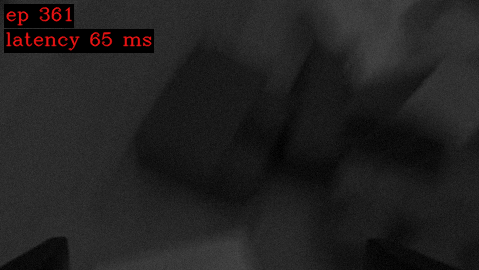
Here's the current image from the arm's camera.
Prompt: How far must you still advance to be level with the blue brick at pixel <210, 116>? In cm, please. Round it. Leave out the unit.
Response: 10

